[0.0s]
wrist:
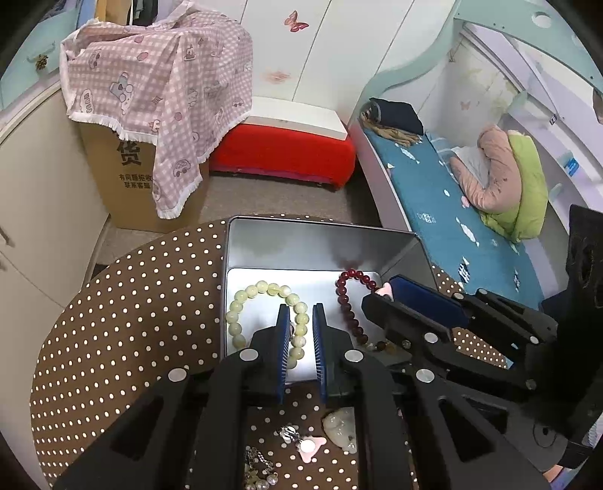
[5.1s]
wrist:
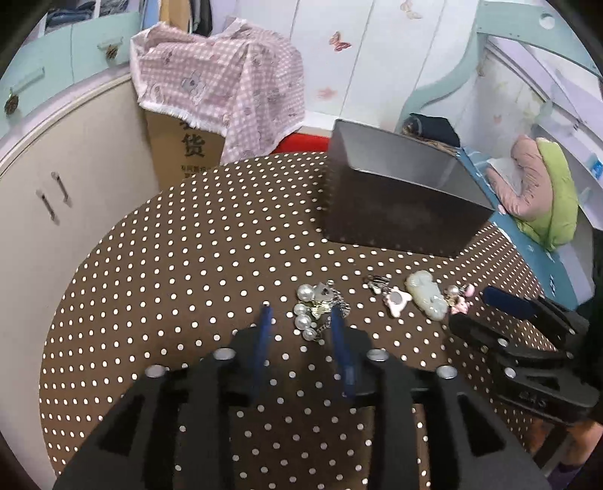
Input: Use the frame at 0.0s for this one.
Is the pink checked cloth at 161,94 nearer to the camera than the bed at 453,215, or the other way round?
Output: pink checked cloth
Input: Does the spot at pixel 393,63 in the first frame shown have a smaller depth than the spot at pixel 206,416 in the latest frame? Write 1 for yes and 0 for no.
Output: 0
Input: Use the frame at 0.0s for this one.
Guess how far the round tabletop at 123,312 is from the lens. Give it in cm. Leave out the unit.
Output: 14.1
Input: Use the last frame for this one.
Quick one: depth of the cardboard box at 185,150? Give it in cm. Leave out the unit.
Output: 77.3
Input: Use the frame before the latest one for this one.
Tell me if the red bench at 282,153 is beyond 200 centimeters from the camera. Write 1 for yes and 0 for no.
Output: 0
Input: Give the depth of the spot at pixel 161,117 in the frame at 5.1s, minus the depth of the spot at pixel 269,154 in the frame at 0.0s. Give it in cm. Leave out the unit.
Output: -45.7
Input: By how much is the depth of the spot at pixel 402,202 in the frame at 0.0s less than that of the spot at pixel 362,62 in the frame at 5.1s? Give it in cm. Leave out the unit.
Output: 15.3
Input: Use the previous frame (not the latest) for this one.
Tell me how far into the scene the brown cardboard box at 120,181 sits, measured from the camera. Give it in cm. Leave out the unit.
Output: 66.8
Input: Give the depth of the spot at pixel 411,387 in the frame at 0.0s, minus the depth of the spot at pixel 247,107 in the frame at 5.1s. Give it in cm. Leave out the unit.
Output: -51.9
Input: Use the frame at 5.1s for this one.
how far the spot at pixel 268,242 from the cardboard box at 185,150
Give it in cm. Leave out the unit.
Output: 83.8
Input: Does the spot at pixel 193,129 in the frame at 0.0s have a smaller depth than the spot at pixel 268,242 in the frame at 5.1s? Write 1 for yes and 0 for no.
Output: 0
